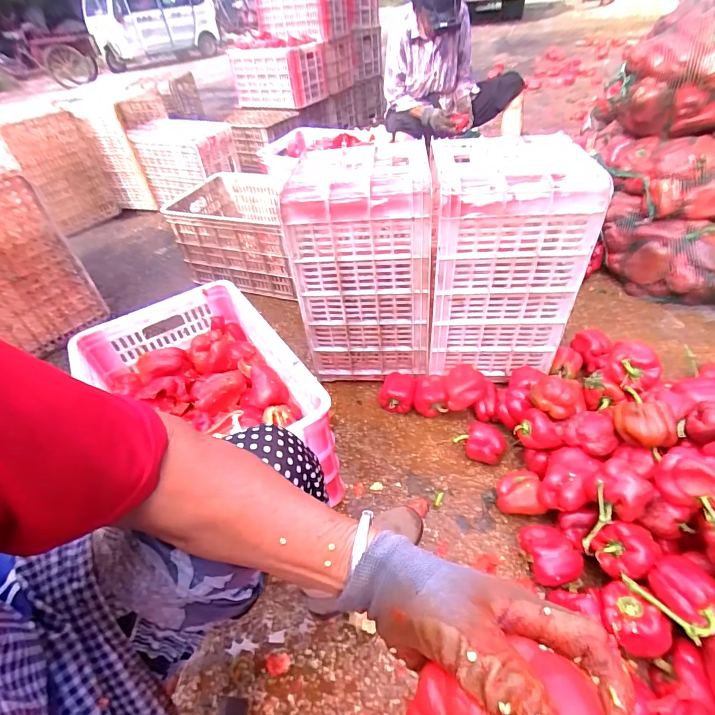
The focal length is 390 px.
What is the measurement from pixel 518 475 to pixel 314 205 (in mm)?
654

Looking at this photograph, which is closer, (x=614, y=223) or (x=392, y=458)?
(x=392, y=458)

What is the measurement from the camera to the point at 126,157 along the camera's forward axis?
208.6 cm

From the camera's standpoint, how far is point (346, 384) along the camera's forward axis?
3.573 feet

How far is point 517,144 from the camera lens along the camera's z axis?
2.724 feet

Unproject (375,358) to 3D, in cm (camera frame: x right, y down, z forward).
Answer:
(4.6, 0.2, 100.4)

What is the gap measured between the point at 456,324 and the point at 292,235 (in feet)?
1.338

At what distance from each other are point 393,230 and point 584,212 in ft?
1.113

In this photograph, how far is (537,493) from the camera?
70.4cm

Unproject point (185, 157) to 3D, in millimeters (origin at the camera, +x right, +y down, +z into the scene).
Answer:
(-893, -1039, 2048)

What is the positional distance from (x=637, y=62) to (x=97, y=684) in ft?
5.572

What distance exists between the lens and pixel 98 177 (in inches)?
84.30

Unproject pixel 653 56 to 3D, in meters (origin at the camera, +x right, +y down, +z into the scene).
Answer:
(0.799, -0.812, 1.066)

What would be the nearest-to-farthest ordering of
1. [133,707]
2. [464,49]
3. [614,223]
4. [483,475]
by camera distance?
[133,707] → [483,475] → [614,223] → [464,49]

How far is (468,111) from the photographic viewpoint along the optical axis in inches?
67.42

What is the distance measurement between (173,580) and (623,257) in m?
1.441

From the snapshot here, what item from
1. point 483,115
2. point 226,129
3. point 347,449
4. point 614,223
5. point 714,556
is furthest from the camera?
point 226,129

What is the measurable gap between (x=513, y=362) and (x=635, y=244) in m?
0.623

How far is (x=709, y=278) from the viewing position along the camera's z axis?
3.573 feet

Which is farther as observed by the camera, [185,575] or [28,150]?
[28,150]

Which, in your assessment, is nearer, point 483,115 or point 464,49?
point 464,49

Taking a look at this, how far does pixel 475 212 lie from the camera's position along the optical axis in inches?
28.15

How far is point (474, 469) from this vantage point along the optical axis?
0.856 metres
